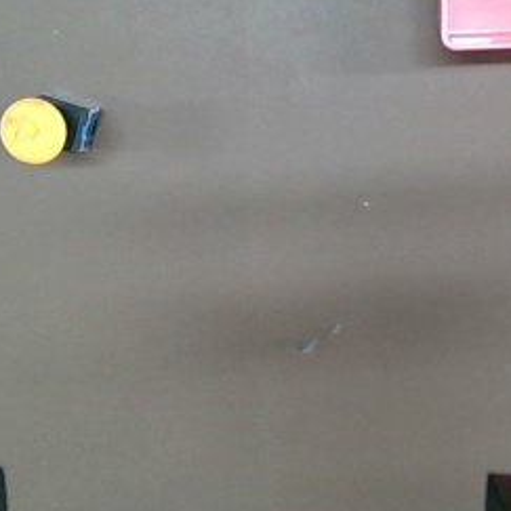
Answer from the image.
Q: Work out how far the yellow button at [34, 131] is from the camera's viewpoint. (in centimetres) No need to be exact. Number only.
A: 47
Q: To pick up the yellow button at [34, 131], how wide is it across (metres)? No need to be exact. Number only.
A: 0.04
